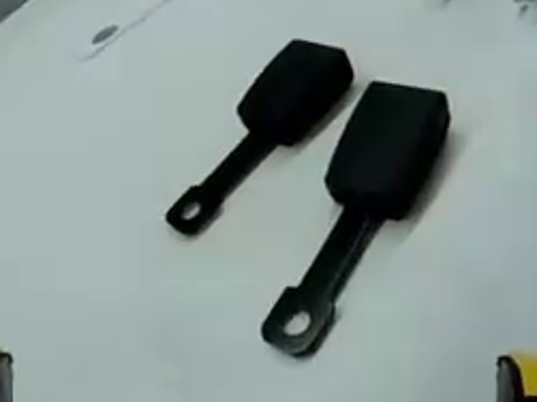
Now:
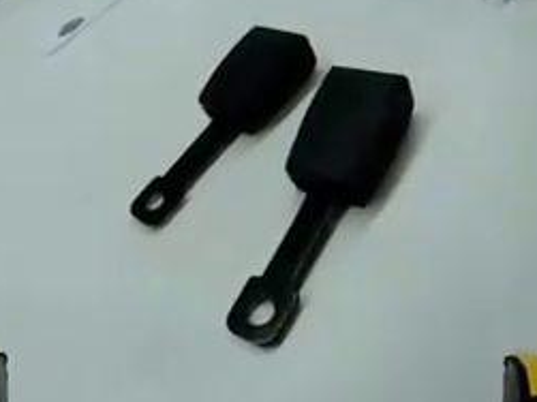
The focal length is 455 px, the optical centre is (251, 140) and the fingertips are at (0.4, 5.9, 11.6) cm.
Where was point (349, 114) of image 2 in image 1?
[388, 128]
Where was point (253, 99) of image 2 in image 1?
[291, 111]
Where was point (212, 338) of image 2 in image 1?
[244, 347]
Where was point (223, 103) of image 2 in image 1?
[261, 115]
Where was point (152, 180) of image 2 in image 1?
[189, 189]
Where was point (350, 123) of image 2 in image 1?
[388, 137]
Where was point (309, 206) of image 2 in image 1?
[346, 218]
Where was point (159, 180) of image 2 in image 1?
[195, 189]
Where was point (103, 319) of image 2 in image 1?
[133, 325]
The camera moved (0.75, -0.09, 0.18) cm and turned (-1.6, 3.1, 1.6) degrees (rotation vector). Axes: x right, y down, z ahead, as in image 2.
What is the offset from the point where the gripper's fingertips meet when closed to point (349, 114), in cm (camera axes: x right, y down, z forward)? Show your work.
Same point in image 1: (388, 128)
Lens distortion: too large to triangulate
Depth ≈ 22.5 cm
Right of the camera ≈ 5.0 cm
Down from the camera ≈ -1.3 cm
From the fingertips = (right, down, depth) - fingertips = (5.0, -1.3, 22.5) - (0.4, 5.9, 11.6) = (4.6, -7.2, 10.9) cm
Between the fingers? no
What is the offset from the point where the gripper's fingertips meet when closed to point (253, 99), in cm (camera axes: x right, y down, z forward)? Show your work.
Same point in image 1: (291, 111)
Lens distortion: small
Without the rotation = (291, 111) rotated by (1.6, -3.1, -1.6) degrees = (265, 98)
Disparity in x = 265 - 253 = 12 px
Pixels from centre = 265 - 251 = 14 px
Depth = (focal length × move right - pixels from centre × move ahead) / disparity = (455 × 0.75 - 14 × 0.18) / 12 = (341.25 - 2.52) / 12 = 338.73 / 12 = 28.2 cm
Right of the camera = (x - centre x) × depth / focal length = (253 - 251) × 28.2 / 455 = 0.1 cm
Down from the camera = (y - centre y) × depth / focal length = (99 - 140) × 28.2 / 455 = -2.5 cm
From the fingertips = (right, down, depth) - fingertips = (0.1, -2.5, 28.2) - (0.4, 5.9, 11.6) = (-0.3, -8.4, 16.6) cm
Between the fingers? no
